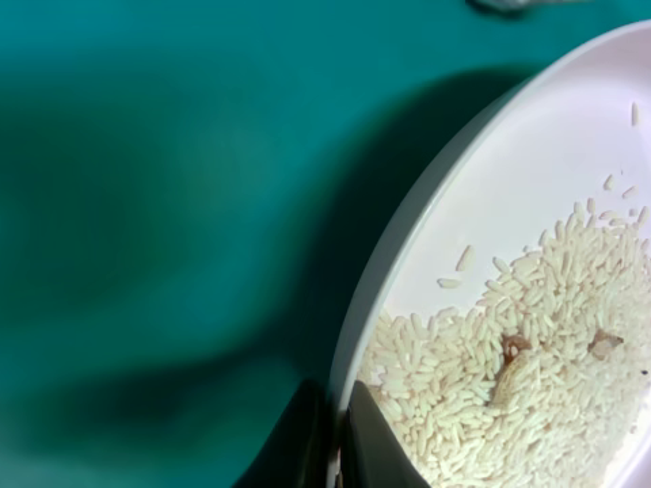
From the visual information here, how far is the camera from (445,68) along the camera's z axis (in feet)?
0.432

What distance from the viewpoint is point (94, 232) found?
96mm

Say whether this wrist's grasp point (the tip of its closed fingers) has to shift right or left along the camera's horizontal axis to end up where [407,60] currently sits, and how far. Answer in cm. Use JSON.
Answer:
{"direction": "right", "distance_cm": 2.3}

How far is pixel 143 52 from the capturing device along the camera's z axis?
9.7cm

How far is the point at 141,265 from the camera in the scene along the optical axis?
0.332 ft

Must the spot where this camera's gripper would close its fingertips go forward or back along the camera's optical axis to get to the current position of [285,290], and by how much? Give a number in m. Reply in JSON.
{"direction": "forward", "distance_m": 0.022}

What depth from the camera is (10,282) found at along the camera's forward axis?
9.1cm

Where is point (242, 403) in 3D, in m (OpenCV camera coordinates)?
(-0.022, 0.042, 0.115)

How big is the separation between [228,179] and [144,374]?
0.051m

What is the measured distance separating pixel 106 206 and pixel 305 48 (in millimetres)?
62

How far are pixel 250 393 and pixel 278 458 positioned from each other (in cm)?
5.7

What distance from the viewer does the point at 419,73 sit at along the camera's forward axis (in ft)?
0.420

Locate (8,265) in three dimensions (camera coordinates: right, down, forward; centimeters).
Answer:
(-6.5, 0.4, 9.0)

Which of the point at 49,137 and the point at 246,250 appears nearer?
the point at 49,137

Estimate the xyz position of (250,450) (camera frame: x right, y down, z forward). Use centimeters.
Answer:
(-2.0, 5.5, 11.8)

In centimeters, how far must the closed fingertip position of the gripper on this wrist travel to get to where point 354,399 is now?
1.5

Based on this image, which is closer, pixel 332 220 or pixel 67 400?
pixel 67 400

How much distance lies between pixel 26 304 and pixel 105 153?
36 mm

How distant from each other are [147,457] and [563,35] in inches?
7.19

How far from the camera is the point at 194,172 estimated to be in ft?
0.342

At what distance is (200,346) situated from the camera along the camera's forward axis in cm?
10.9

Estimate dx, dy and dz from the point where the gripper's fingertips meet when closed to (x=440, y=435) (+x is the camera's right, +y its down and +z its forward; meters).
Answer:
(0.030, 0.017, 0.022)

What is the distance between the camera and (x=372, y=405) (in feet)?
0.259

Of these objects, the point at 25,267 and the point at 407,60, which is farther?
the point at 407,60
